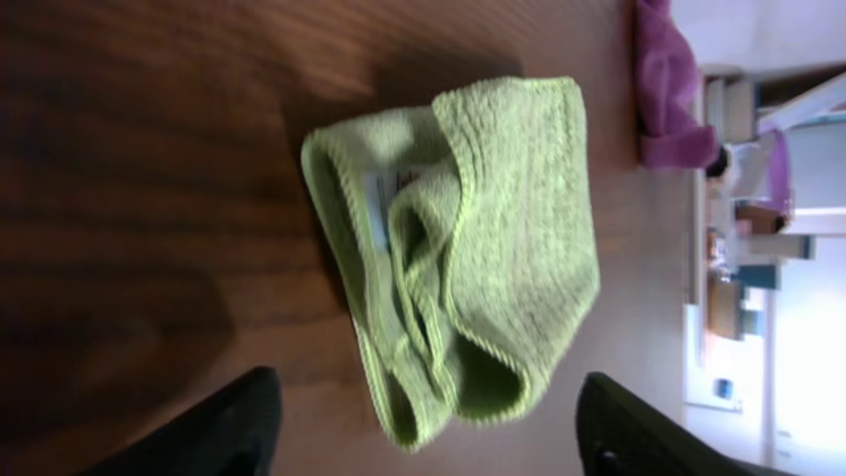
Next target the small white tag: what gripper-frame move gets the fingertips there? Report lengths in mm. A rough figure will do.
left by 11 / up by 34 / forward by 42
